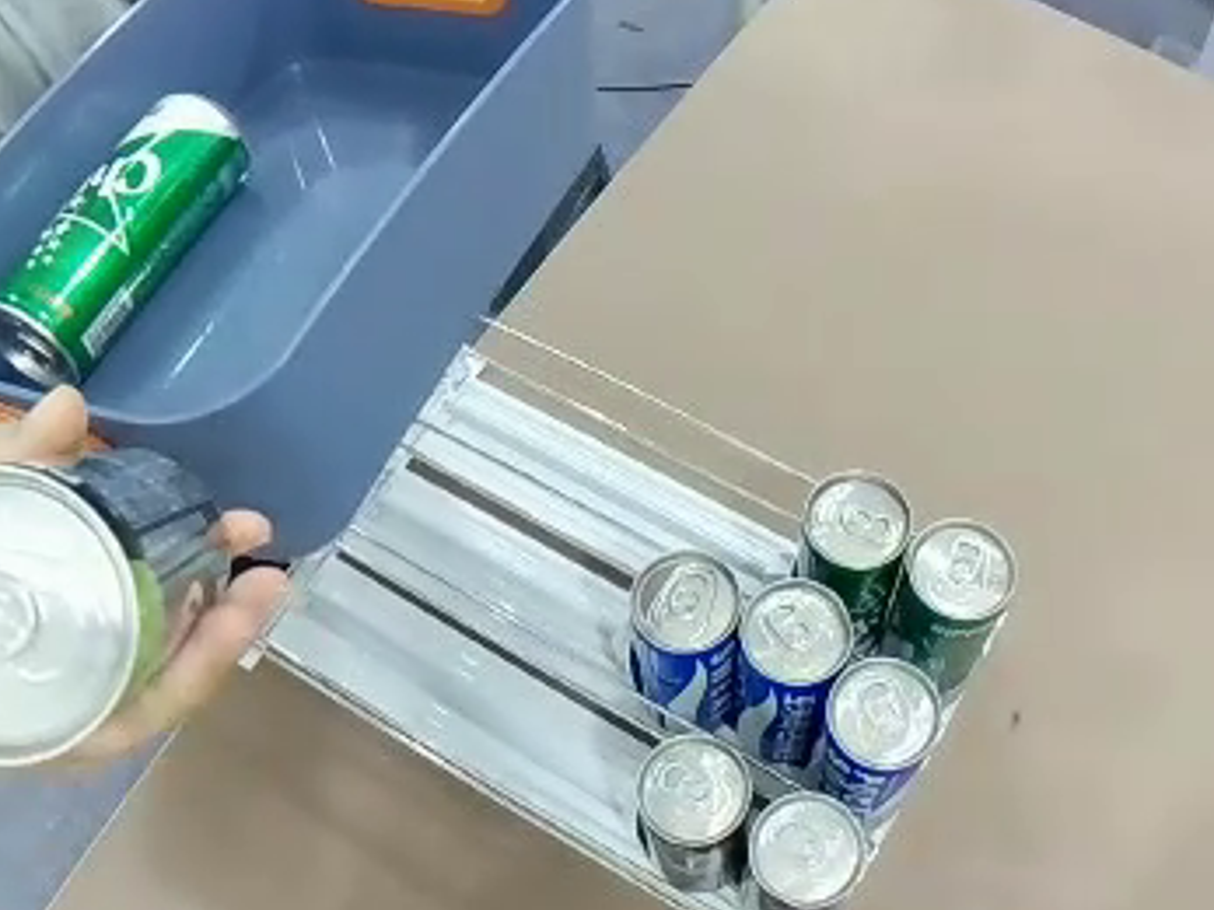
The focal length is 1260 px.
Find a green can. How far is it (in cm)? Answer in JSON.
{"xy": [138, 208], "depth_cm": 50.1}
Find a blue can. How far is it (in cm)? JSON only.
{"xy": [683, 593], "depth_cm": 57.6}
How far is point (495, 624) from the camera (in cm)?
72.2
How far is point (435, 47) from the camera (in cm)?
57.9
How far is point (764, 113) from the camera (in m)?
0.869
